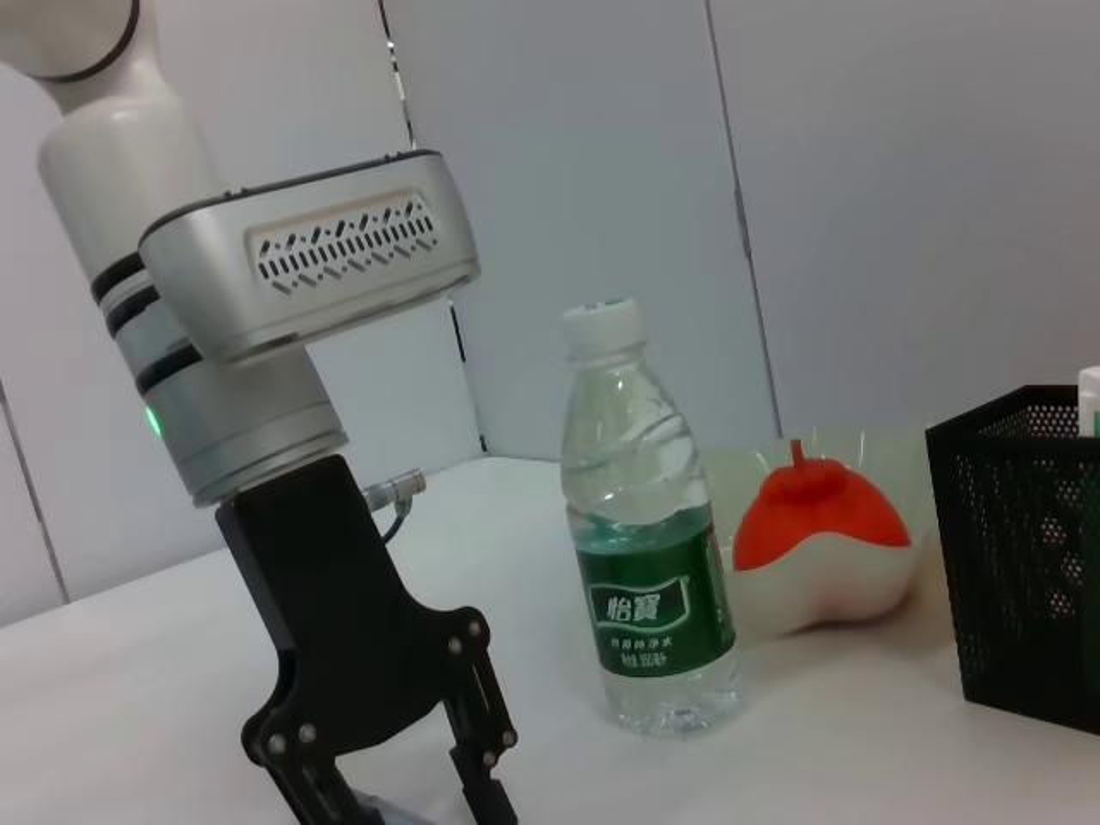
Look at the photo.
The estimated width of the bottle located at (631, 471) is 5.7 centimetres.
Measured from the camera, the bottle located at (631, 471) is 41.0 centimetres away.
Measured end to end, the bottle located at (631, 471) is approximately 17.5 centimetres.
